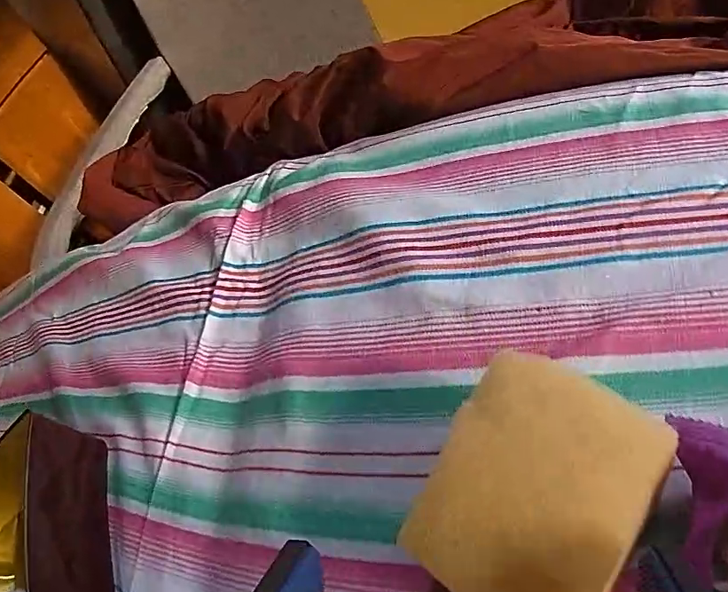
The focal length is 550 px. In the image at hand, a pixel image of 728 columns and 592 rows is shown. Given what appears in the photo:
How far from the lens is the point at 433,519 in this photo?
0.128 meters

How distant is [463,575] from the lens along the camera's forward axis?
0.117m

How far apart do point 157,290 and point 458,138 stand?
0.648 ft

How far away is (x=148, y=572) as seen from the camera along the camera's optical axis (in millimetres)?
210

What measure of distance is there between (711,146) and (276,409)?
8.32 inches

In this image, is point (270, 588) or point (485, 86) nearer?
point (270, 588)

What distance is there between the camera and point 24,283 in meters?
0.536

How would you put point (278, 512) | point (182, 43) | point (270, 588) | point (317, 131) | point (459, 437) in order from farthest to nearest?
point (182, 43) → point (317, 131) → point (278, 512) → point (459, 437) → point (270, 588)

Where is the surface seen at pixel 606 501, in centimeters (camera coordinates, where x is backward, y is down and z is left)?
(-10.9, 4.6, -5.5)

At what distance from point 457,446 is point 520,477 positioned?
19mm

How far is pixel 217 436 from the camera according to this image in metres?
0.240

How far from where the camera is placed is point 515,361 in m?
0.140

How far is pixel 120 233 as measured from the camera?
431 mm

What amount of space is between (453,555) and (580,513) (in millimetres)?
33

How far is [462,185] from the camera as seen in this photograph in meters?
0.238

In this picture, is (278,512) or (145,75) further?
(145,75)

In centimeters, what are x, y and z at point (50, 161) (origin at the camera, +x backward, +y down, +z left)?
(-110.7, -34.2, 74.7)

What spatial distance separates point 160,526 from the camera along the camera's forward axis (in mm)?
222

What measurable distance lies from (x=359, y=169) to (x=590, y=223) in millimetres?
127

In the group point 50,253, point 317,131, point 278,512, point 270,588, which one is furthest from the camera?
point 50,253

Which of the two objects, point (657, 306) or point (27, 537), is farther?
point (27, 537)

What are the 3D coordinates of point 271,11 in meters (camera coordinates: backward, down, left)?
(-0.757, -0.442, 0.161)

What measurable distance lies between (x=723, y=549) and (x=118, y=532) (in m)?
0.255
